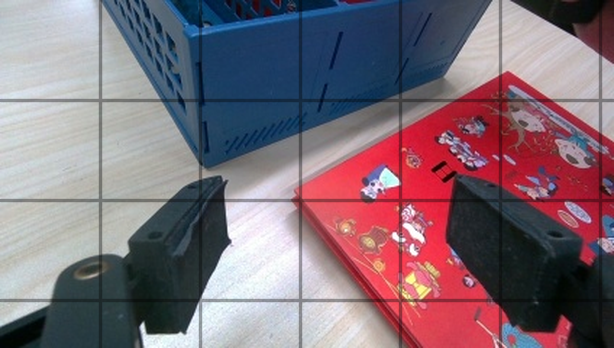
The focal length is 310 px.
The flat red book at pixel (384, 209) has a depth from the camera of 175 mm.
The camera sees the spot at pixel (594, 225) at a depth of 192 mm.
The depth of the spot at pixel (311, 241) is 179 mm.
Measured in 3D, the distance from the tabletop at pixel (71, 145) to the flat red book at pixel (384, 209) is 188 mm.
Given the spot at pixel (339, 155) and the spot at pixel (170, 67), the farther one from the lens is the spot at pixel (339, 155).
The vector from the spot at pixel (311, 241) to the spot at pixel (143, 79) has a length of 172 mm.
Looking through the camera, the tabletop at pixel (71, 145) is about 186 mm away.
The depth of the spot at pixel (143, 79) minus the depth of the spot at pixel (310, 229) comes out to 46 mm.
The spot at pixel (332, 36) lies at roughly 171 mm from the camera.
